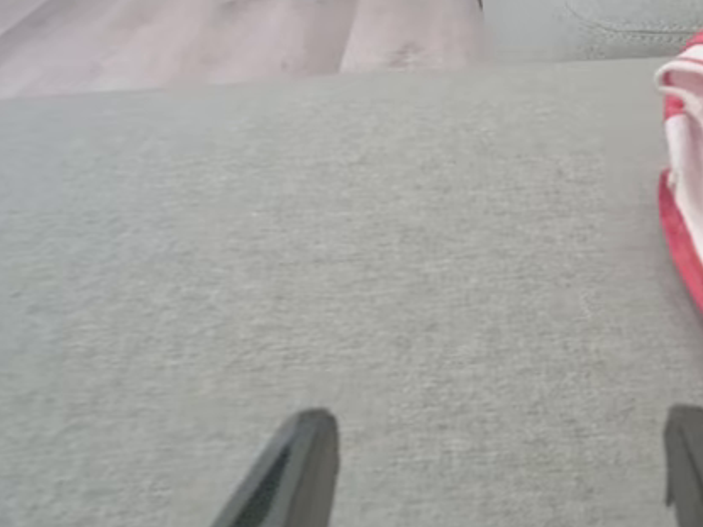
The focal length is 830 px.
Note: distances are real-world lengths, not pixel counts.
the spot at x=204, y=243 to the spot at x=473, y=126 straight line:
11.0cm
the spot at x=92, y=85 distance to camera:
154.2cm
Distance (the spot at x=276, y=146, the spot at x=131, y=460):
15.6cm
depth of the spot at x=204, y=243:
25.7cm
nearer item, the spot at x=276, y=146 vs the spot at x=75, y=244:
the spot at x=75, y=244
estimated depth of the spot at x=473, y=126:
30.8cm
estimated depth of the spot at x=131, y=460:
18.4cm
